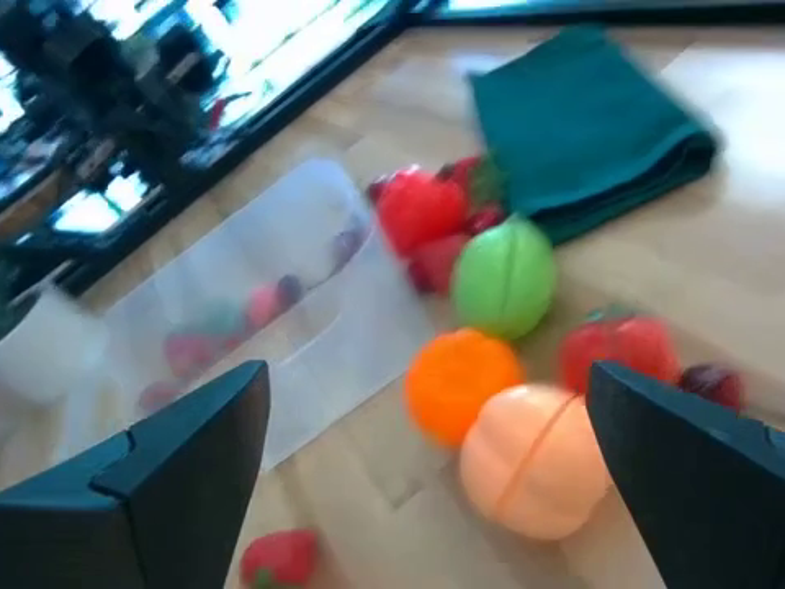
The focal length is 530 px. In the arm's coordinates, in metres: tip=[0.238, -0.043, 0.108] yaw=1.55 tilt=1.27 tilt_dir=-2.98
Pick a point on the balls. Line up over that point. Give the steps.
Balls: pixel (465, 385)
Spot straight below the gripper: (606, 588)
Error right in the image: about -0.029 m
Error up in the image: about 0.074 m
Image right, in the arm's axes = (cos(yaw), sin(yaw)) = (cos(1.55), sin(1.55)) = (0.021, 1.000)
Image up, in the arm's axes = (-sin(yaw), cos(yaw)) = (-1.000, 0.021)
Move = error right * image right + error up * image up = -0.029 * (0.021, 1.000) + 0.074 * (-1.000, 0.021) = (-0.075, -0.027) m
Goal = tip + move = (0.238, -0.043) + (-0.075, -0.027) = (0.163, -0.070) m
Distance to move = sqrt((-0.075)^2 + (-0.027)^2) = 0.080 m
Lined up before moving (within 0.02 m)? 0.080 >= 0.02, so no
